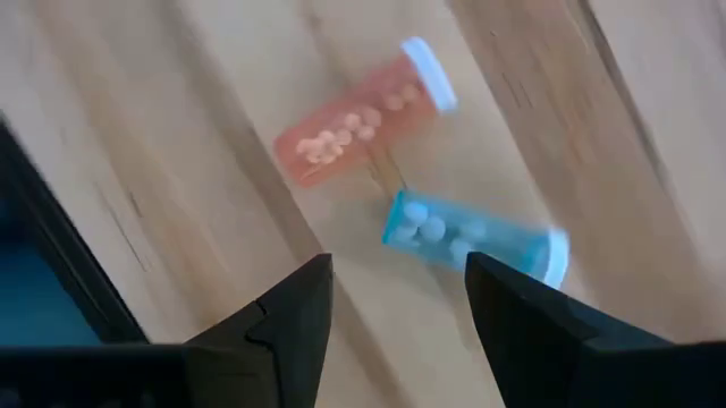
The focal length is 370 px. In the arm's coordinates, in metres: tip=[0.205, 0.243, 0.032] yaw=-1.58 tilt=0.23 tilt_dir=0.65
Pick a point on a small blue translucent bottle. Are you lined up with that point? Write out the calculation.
Small blue translucent bottle: pixel (437, 230)
Where the gripper would land: (409, 234)
Offset right in the picture: about 0.010 m
Offset up in the picture: about 0.002 m
Picture right, in the arm's axes = (cos(yaw), sin(yaw)) = (cos(-1.58), sin(-1.58)) = (-0.009, -1.000)
Picture up, in the arm's axes = (-sin(yaw), cos(yaw)) = (1.000, -0.009)
Move = offset right * picture right + offset up * picture up = 0.010 * (-0.009, -1.000) + 0.002 * (1.000, -0.009) = (0.002, -0.010) m
Goal = tip + move = (0.205, 0.243) + (0.002, -0.010) = (0.207, 0.233) m
Length of the move = sqrt(0.002^2 + (-0.010)^2) = 0.010 m
Lined up (within 0.02 m)? 0.010 < 0.02, so yes
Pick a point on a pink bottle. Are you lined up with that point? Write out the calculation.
Pink bottle: pixel (402, 96)
Where the gripper would land: (409, 234)
Offset right in the picture: about -0.004 m
Offset up in the picture: about 0.053 m
Picture right, in the arm's axes = (cos(yaw), sin(yaw)) = (cos(-1.58), sin(-1.58)) = (-0.009, -1.000)
Picture up, in the arm's axes = (-sin(yaw), cos(yaw)) = (1.000, -0.009)
Move = offset right * picture right + offset up * picture up = -0.004 * (-0.009, -1.000) + 0.053 * (1.000, -0.009) = (0.053, 0.004) m
Goal = tip + move = (0.205, 0.243) + (0.053, 0.004) = (0.258, 0.247) m
Length of the move = sqrt(0.053^2 + 0.004^2) = 0.053 m
Lined up (within 0.02 m)? 0.053 >= 0.02, so no
